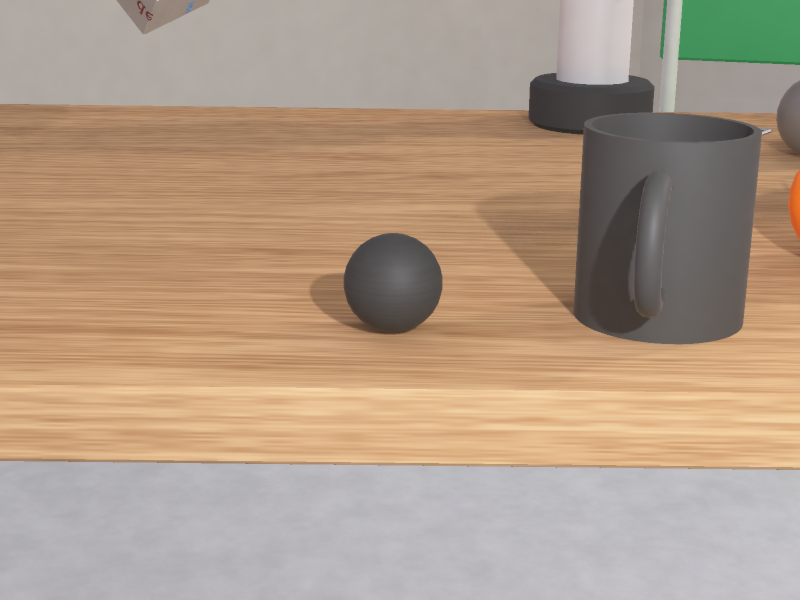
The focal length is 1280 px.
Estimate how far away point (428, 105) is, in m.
4.536
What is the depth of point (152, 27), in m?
0.564
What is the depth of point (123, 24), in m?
3.907
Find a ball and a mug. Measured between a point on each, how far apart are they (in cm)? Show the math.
Ball: at (393, 282), depth ≈ 49.2 cm
Mug: at (693, 231), depth ≈ 49.1 cm
Difference in the image plane ≈ 11.7 cm
Depth difference = 49.2 - 49.1 = 0.1 cm
Distance = √(difference in the image plane² + depth difference²) = √(11.7² + 0.1²) = 11.7 cm
